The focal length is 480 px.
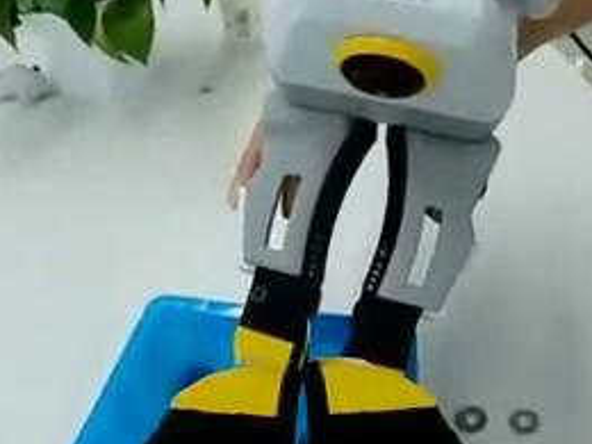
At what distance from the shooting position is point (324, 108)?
6.48 inches

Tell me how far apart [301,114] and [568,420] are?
0.199m

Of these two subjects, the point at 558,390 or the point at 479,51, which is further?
the point at 558,390

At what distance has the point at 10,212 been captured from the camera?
370 millimetres

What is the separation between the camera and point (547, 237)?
31.1 cm

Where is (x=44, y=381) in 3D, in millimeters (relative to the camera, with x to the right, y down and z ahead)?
(-142, 96, 239)

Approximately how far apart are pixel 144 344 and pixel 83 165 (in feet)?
0.939

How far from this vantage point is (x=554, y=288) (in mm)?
274

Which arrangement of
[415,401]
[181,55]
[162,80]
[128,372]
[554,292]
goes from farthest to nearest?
[181,55], [162,80], [554,292], [128,372], [415,401]

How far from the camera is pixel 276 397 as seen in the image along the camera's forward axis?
10.1cm

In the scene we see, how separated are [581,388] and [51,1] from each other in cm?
51.6

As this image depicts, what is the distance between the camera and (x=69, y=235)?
34.6 centimetres

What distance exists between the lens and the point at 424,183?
16.1 cm

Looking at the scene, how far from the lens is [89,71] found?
65.0 centimetres

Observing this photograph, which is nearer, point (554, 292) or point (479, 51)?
point (479, 51)

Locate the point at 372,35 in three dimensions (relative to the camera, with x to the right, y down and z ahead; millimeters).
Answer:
(19, -47, 113)

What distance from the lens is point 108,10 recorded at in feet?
1.415

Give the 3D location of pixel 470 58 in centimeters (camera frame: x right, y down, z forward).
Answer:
(4.5, -4.1, 11.3)

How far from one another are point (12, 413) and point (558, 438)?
0.282 metres

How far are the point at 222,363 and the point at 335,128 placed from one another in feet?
0.458

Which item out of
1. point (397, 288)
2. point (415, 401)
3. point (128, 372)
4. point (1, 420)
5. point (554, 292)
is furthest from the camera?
point (554, 292)

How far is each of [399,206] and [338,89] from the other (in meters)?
0.047
